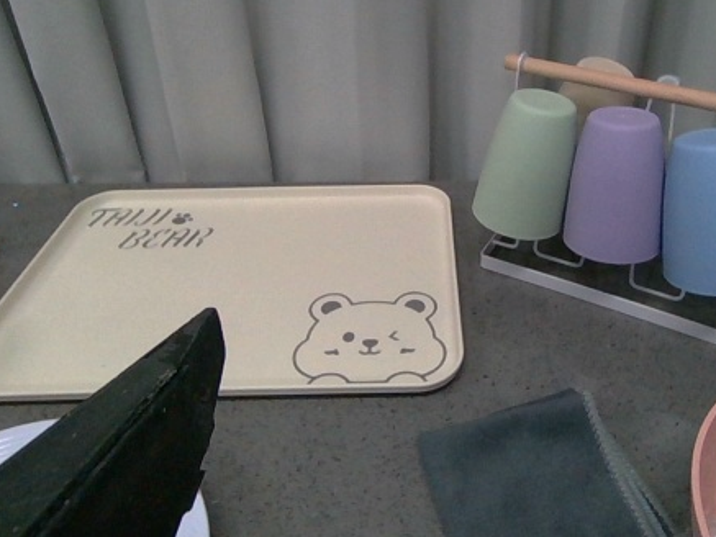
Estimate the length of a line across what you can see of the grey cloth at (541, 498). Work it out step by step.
Real size ≈ 12.2 cm
Opposite edges: (445, 528), (634, 471)
Size in pixels = √((634 − 445)² + (528 − 471)²) = 197 px
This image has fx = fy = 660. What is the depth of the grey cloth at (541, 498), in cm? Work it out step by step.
Distance from the camera = focal length × real size ÷ size in pixels = 660 × 12.2 ÷ 197 = 40.9 cm
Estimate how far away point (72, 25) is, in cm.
61.4
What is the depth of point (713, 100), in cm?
48.7
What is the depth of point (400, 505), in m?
0.389
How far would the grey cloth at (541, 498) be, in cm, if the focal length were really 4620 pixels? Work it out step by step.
Distance from the camera = focal length × real size ÷ size in pixels = 4620 × 12.2 ÷ 197 = 286.1 cm
